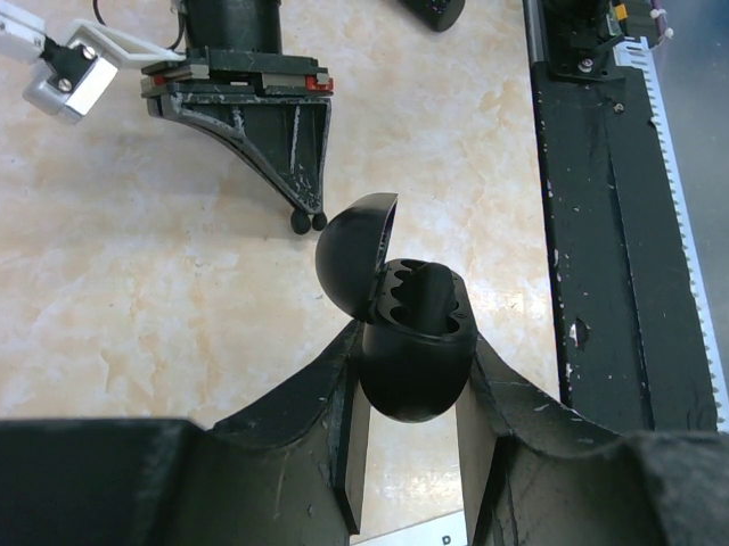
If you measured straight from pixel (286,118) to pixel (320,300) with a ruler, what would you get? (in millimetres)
~127 mm
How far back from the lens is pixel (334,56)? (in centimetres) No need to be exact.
~45 cm
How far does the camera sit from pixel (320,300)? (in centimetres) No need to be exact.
~36 cm
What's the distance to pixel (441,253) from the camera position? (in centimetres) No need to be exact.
~38 cm
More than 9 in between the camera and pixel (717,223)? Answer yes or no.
yes
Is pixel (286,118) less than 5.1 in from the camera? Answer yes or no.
no
